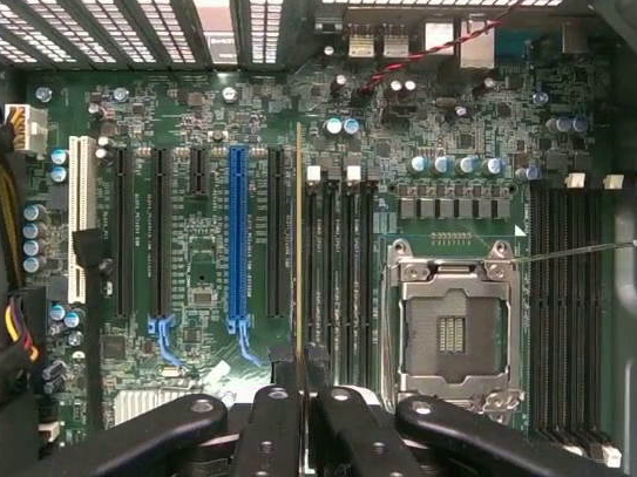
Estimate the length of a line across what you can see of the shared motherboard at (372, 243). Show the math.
Physical span ≈ 30.7 cm
Edge pixels: (25, 245), (591, 243)
Span in pixels = sqrt((591 - 25)^2 + (245 - 243)^2) = 566 px
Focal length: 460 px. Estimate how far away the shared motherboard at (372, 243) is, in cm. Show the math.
Distance = focal length * physical span / span in pixels = 460 * 30.7 / 566 = 25.0 cm
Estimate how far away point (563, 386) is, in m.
0.252
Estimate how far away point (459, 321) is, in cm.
25.1
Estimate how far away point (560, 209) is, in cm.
25.0
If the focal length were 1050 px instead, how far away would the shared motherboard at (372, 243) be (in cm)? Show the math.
Distance = focal length * physical span / span in pixels = 1050 * 30.7 / 566 = 57.0 cm
